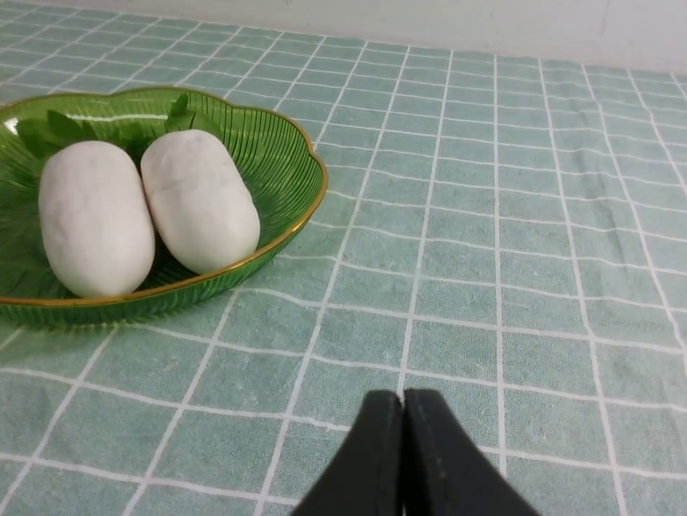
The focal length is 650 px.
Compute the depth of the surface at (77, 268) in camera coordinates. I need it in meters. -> 0.325 meters
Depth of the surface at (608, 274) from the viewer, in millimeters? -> 385 millimeters
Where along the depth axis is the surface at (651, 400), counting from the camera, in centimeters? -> 30.3 centimeters
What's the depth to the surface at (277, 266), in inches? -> 15.1 inches
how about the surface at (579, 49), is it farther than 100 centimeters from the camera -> nope
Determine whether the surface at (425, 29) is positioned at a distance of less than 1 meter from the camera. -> yep
